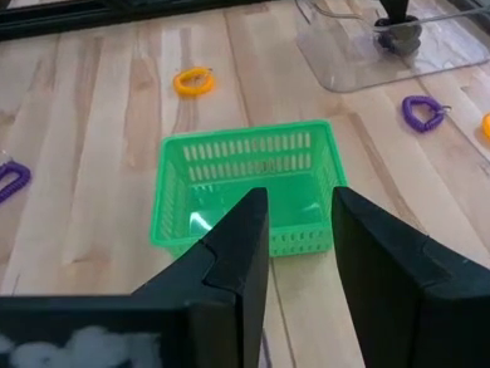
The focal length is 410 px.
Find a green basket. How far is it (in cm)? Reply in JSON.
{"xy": [280, 158], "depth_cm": 39.1}
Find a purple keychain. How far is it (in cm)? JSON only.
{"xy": [10, 167], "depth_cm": 42.6}
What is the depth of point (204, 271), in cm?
6.3
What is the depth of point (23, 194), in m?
0.41
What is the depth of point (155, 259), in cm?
34.6
